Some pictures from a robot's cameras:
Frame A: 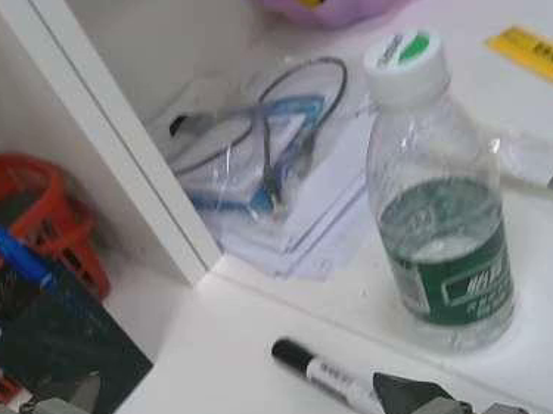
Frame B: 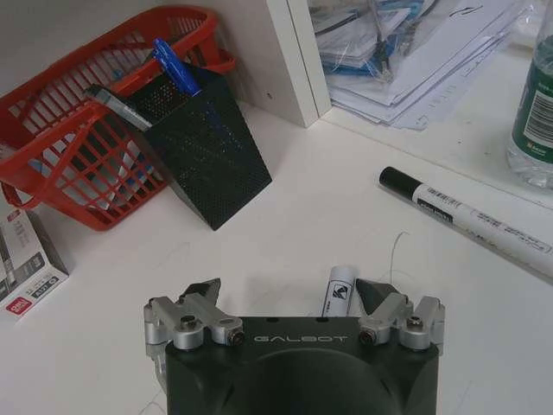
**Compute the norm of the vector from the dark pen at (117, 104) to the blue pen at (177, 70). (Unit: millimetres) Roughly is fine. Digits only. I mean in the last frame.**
55

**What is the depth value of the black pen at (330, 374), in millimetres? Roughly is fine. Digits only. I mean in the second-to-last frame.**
334

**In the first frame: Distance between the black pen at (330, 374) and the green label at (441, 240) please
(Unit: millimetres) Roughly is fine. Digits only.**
109

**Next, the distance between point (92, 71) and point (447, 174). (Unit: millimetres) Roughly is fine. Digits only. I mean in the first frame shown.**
225

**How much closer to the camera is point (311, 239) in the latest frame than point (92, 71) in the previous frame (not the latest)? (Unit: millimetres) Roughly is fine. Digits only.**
102

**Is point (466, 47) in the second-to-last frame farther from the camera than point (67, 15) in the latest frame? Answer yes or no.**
yes

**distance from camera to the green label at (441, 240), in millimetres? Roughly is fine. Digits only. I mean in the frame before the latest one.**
277

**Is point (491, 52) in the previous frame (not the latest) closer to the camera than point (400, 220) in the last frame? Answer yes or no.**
no

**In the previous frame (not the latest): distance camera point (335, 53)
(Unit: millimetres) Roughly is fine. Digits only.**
661

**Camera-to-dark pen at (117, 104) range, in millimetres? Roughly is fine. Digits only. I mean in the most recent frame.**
253

